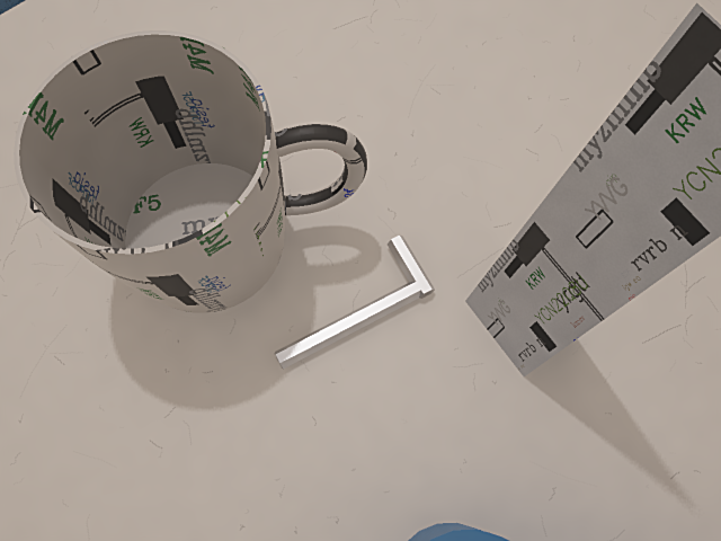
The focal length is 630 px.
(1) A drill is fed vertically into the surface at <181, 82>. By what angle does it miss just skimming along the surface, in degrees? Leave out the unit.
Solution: 2
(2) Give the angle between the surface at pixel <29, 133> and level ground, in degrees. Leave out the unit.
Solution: 90
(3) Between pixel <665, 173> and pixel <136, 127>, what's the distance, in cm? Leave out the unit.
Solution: 22
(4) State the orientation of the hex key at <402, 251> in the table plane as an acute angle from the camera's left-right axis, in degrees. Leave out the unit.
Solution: 28
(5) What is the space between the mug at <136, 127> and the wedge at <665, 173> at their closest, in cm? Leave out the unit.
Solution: 7
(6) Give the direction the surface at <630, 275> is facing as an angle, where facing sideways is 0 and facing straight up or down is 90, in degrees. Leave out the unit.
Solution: 10
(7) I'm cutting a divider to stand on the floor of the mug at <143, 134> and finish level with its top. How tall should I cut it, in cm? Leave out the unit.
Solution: 9
